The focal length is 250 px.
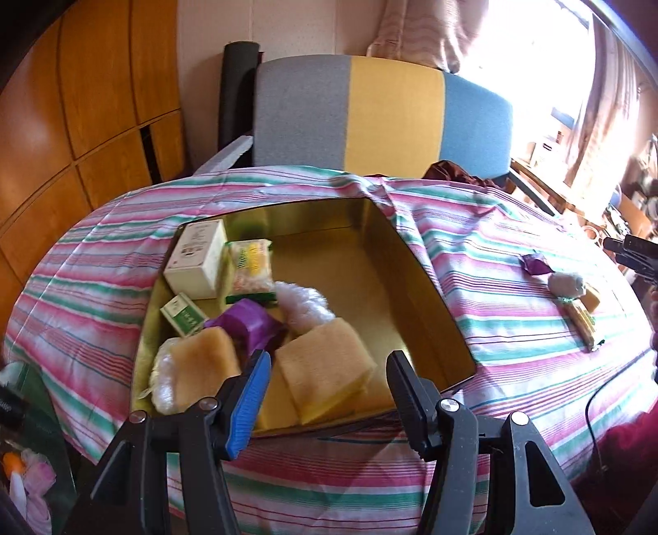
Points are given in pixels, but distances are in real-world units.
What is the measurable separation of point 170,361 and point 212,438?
0.482 ft

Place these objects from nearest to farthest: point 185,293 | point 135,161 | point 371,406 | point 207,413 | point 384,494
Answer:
point 207,413 → point 384,494 → point 371,406 → point 185,293 → point 135,161

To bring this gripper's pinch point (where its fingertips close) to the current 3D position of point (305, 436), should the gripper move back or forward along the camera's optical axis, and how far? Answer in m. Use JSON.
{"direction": "forward", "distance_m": 0.031}

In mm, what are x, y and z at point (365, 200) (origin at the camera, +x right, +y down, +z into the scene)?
(55, -124, 340)

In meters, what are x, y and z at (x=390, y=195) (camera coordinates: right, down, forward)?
(0.122, -0.178, 0.450)

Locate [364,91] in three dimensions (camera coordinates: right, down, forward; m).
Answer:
(0.142, -0.740, 0.735)

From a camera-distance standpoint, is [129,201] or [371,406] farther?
[129,201]

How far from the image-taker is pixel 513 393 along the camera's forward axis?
7.65 inches

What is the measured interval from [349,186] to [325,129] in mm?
560

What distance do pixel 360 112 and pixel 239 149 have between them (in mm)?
472

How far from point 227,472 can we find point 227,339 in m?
0.113

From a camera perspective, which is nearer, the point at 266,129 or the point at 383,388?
the point at 383,388

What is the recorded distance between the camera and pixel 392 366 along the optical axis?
0.331 ft

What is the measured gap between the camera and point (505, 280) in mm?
319

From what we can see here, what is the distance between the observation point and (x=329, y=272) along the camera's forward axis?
311 mm

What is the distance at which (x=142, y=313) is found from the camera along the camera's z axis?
0.255m

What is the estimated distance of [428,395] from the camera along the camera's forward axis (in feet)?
0.266

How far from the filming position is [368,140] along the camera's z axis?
2.776 ft

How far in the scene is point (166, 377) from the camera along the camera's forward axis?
0.166m

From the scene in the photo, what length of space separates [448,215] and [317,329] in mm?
371

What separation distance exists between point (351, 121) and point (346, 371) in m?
0.941

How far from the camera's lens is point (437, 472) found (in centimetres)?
4.9

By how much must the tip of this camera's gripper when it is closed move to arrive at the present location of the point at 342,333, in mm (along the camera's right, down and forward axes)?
(13, 1, 69)

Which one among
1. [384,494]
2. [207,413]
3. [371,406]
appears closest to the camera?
[207,413]

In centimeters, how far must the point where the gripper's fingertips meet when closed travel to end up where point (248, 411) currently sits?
5.8

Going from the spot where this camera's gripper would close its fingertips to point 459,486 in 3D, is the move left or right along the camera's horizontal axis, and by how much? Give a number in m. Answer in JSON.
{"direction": "right", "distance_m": 0.032}

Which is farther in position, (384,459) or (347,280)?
(347,280)
